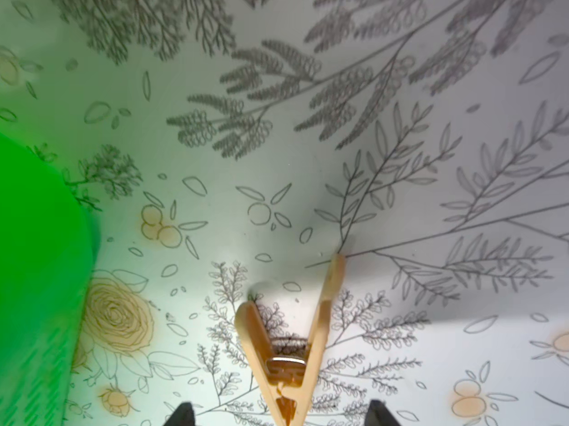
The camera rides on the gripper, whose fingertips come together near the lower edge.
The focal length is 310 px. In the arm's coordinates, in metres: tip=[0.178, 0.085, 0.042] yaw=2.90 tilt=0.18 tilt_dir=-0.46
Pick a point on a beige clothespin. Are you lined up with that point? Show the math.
Beige clothespin: at (287, 375)
Where the gripper would land: (293, 340)
Error right in the image ≈ -0.002 m
Error up in the image ≈ -0.010 m
Image right, in the arm's axes = (cos(yaw), sin(yaw)) = (cos(2.90), sin(2.90)) = (-0.971, 0.239)
Image up, in the arm's axes = (-sin(yaw), cos(yaw)) = (-0.239, -0.971)
Move = error right * image right + error up * image up = -0.002 * (-0.971, 0.239) + (-0.010) * (-0.239, -0.971) = (0.004, 0.009) m
New position = tip + move = (0.178, 0.085) + (0.004, 0.009) = (0.182, 0.094) m
Length of the move = sqrt(0.004^2 + 0.009^2) = 0.010 m
Lined up (within 0.02 m)? 0.010 < 0.02, so yes
